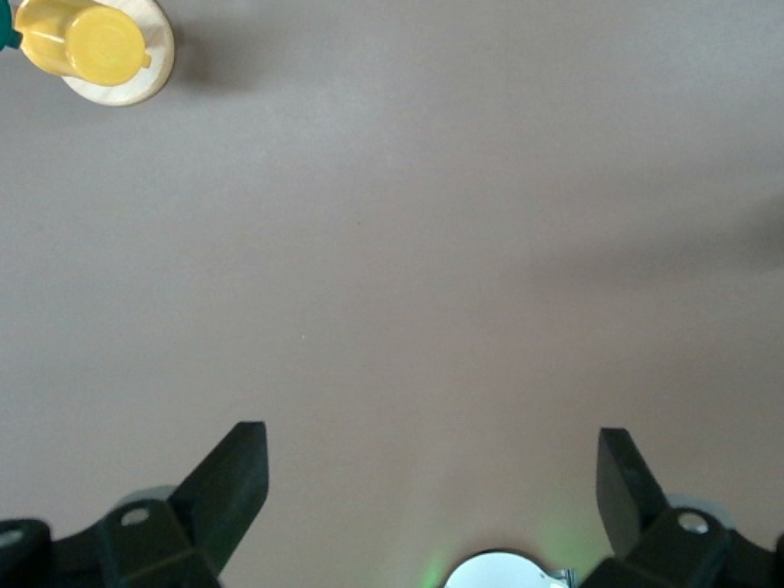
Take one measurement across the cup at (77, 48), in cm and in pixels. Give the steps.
True span ≈ 6.8 cm
Endpoints: (65, 75), (99, 3)
Span in the image = √((99 - 65)² + (75 - 3)²) = 80 px
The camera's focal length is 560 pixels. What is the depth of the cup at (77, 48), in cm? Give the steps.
Depth = focal length · true span / span in the image = 560 · 6.8 / 80 = 47.6 cm
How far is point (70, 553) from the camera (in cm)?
10.3
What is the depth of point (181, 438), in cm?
69.3
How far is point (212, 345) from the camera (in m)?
0.670
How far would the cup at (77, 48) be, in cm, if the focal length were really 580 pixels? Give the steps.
Depth = focal length · true span / span in the image = 580 · 6.8 / 80 = 49.3 cm
